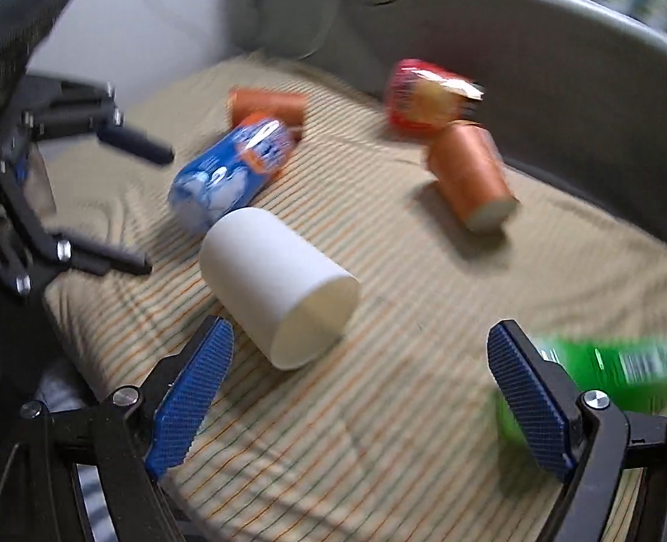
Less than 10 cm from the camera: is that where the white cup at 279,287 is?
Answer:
no
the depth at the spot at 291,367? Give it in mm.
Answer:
238 mm
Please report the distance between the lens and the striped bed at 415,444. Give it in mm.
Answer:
212 mm
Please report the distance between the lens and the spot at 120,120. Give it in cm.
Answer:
19.5 cm
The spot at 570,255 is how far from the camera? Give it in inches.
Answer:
11.4 in
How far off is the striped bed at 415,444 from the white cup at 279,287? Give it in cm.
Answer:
13.0 cm
